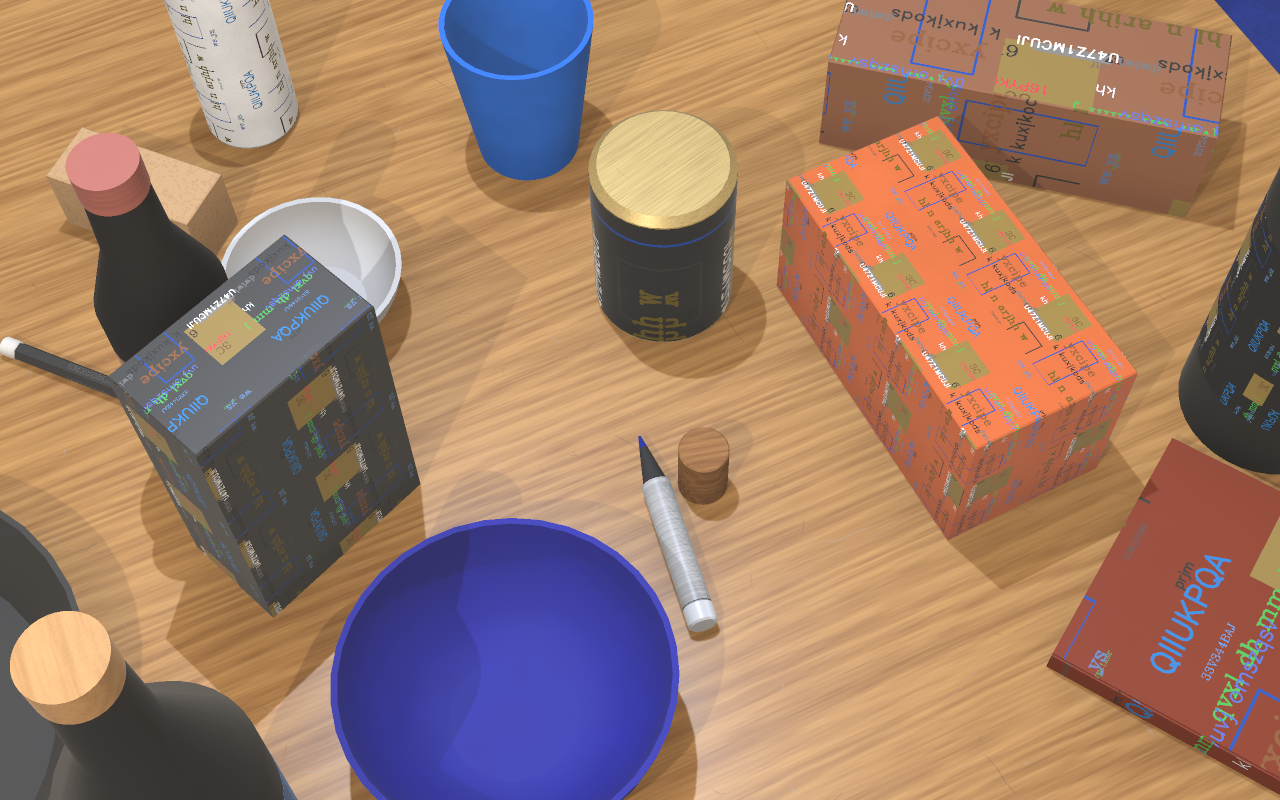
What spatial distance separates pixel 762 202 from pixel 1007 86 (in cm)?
14.8

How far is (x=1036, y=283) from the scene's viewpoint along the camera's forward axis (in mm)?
832

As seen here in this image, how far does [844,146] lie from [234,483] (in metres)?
0.423

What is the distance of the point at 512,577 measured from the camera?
83.1 cm

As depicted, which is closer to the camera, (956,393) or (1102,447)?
(956,393)

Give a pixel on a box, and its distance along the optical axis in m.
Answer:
(273, 422), 0.741 m

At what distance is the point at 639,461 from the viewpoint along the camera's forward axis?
89.3 centimetres

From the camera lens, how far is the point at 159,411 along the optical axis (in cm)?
72.1

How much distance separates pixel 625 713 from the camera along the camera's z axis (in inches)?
31.79

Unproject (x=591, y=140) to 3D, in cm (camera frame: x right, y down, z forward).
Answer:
(-2.8, -15.0, 100.2)

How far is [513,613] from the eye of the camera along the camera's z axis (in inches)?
32.94

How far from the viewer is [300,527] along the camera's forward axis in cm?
81.6

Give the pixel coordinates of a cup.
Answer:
(521, 107)

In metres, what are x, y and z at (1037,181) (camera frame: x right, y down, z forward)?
(0.223, -0.123, 0.974)

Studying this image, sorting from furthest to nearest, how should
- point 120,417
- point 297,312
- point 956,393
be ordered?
point 120,417 → point 956,393 → point 297,312

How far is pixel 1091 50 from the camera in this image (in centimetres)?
93.8

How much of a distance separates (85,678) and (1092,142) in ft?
2.057

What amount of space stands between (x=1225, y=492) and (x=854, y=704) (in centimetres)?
21.7

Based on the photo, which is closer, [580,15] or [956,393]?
[956,393]
